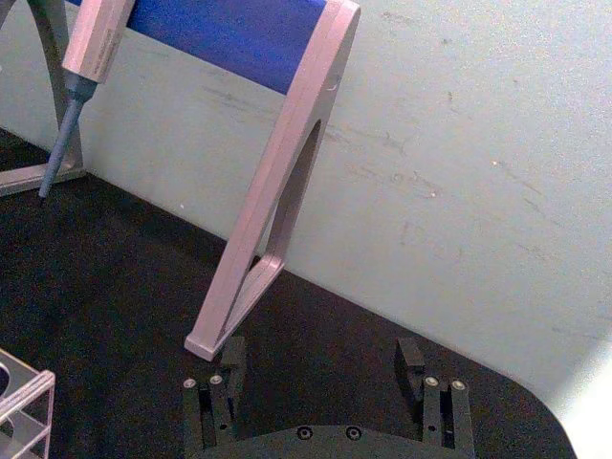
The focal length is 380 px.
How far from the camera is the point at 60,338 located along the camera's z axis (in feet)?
0.893

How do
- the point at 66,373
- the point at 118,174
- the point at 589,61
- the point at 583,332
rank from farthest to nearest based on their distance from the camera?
the point at 118,174 > the point at 583,332 > the point at 589,61 > the point at 66,373

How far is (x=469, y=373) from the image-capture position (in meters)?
0.395

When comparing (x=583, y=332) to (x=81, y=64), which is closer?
(x=81, y=64)

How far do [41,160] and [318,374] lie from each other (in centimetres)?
43.1

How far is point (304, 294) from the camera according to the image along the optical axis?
41.7 cm

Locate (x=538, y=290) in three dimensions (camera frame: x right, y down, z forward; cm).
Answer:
(24.2, 6.2, 38.4)

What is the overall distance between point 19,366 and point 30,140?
44.0cm

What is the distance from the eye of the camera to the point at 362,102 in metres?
0.370

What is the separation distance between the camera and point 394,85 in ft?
1.170

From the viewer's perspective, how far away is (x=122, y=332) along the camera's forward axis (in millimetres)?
294

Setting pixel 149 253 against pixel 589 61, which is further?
pixel 149 253

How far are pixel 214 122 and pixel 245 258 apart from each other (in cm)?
21.0

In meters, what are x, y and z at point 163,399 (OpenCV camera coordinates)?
(-0.097, 0.118, 0.259)

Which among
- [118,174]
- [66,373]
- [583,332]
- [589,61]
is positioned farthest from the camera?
[118,174]

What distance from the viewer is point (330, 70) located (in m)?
0.253

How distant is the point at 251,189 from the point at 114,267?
0.573 ft

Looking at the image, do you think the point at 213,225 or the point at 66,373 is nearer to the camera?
the point at 66,373

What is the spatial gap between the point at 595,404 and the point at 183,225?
0.507m

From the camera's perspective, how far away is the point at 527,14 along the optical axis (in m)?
0.311

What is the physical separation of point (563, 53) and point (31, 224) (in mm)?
507

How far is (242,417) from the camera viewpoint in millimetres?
267

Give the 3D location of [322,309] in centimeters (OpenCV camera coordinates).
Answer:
(2.0, 8.5, 40.5)
